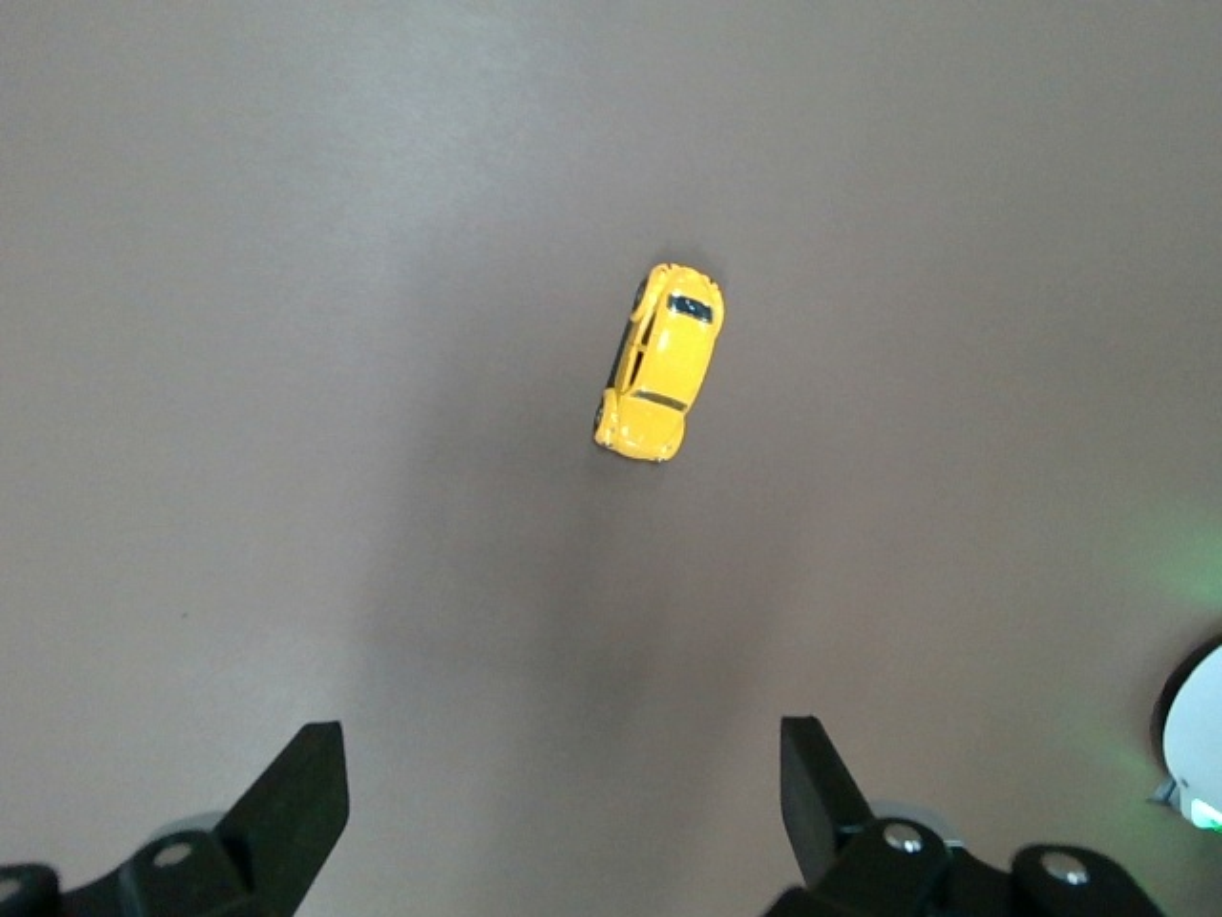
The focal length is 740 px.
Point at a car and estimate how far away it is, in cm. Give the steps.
Position in the image: (659, 362)
Opposite edges: (629, 458), (694, 268)
Size in pixels = √((694 − 629)² + (458 − 268)²) = 201 px
Physical size ≈ 10.8 cm
Distance from the camera = focal length × physical size ÷ size in pixels = 740 × 10.8 ÷ 201 = 39.8 cm
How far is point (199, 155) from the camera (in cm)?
35.0
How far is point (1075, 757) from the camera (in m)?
0.549
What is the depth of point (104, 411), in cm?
37.1
